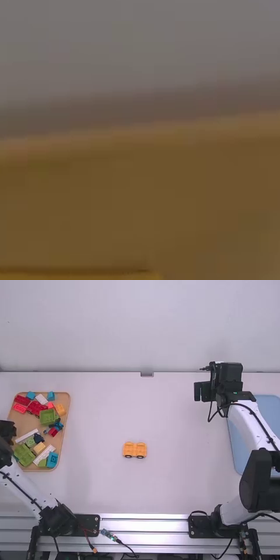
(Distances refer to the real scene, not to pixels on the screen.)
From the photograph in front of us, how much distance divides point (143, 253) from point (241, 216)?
1.7 cm

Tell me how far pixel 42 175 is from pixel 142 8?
1.13 inches

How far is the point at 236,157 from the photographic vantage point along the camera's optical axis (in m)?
0.086

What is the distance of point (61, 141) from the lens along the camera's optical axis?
0.079 metres

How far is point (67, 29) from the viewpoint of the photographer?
7.8 centimetres

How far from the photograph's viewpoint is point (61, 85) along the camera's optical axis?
0.260 feet

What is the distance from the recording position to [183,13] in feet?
0.265

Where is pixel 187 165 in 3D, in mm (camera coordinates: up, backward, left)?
(-4, -84, -7)

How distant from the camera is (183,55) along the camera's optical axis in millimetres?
82

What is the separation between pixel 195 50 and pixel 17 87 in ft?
0.090

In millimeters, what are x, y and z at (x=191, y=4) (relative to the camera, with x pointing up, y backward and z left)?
(20, -81, -7)

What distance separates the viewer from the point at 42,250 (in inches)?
3.21

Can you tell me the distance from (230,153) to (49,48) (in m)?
0.033

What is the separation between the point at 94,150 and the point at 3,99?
0.052 feet

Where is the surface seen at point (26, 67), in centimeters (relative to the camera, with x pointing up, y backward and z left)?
(1.1, -7.8, 1.7)

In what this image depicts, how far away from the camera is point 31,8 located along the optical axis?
3.02 inches

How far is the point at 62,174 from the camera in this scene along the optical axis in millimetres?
79

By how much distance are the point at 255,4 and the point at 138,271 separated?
4.5 cm
